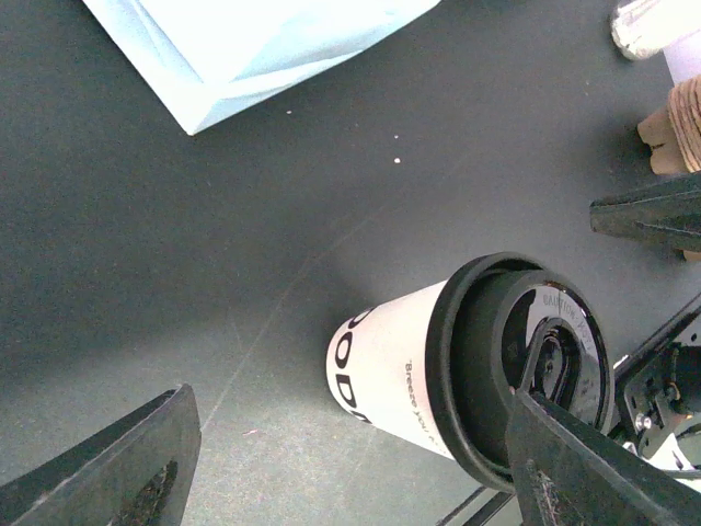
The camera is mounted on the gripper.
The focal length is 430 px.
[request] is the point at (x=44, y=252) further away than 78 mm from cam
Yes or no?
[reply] Yes.
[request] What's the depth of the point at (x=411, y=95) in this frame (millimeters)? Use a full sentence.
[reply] In camera coordinates, the point at (x=411, y=95) has a depth of 310 mm.
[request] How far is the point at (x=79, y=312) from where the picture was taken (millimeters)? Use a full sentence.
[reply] In this image, the depth of the point at (x=79, y=312) is roughly 186 mm.
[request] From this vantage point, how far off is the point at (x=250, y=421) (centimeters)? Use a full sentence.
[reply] The point at (x=250, y=421) has a depth from the camera of 21.6 cm.
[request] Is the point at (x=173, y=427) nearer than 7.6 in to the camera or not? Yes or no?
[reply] Yes.
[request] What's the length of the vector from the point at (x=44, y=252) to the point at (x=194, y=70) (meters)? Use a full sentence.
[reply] From the point at (x=44, y=252) to the point at (x=194, y=70) it is 0.101 m.
